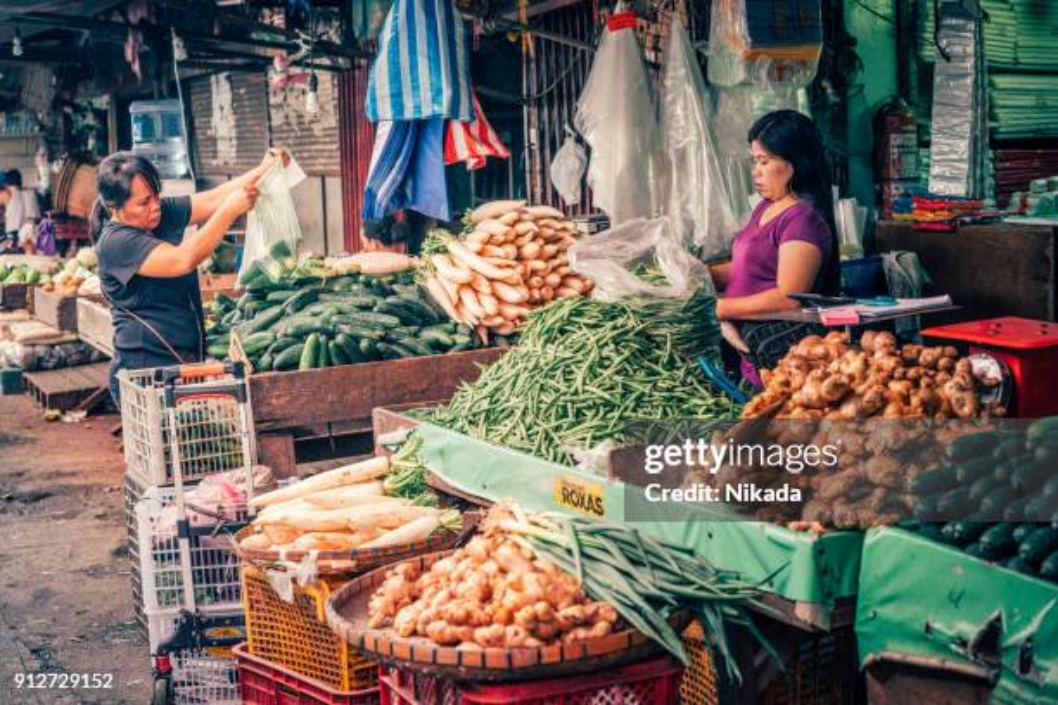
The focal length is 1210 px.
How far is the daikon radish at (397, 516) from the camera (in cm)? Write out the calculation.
Endpoints: (353, 513), (435, 512)
True span ≈ 31.9 cm
Span in pixels = √((435 - 353)² + (513 - 512)²) = 82 px
Distance = focal length · true span / span in pixels = 1210 · 31.9 / 82 = 470.7 cm
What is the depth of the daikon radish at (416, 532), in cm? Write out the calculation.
Endpoints: (369, 548), (456, 510)
True span ≈ 34.5 cm
Span in pixels = √((456 - 369)² + (548 - 510)²) = 95 px
Distance = focal length · true span / span in pixels = 1210 · 34.5 / 95 = 439.4 cm
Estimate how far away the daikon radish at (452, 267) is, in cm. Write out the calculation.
Endpoints: (431, 255), (469, 282)
True span ≈ 28.3 cm
Span in pixels = √((469 - 431)² + (282 - 255)²) = 47 px
Distance = focal length · true span / span in pixels = 1210 · 28.3 / 47 = 728.6 cm
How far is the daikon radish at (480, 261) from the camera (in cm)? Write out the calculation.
Endpoints: (446, 244), (515, 280)
True span ≈ 45.8 cm
Span in pixels = √((515 - 446)² + (280 - 244)²) = 78 px
Distance = focal length · true span / span in pixels = 1210 · 45.8 / 78 = 710.5 cm
